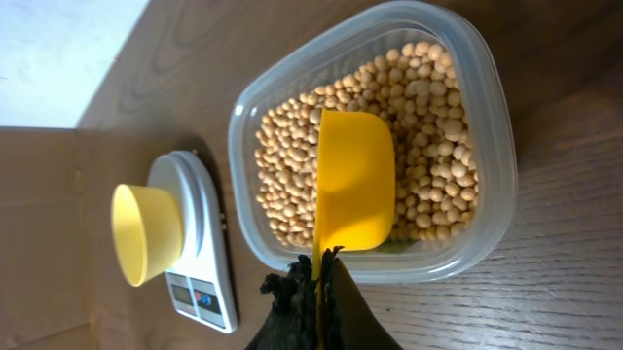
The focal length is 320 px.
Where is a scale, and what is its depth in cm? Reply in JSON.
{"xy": [198, 276], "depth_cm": 38.2}
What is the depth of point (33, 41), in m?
0.545
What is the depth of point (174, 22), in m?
0.434
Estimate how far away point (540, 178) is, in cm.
15.4
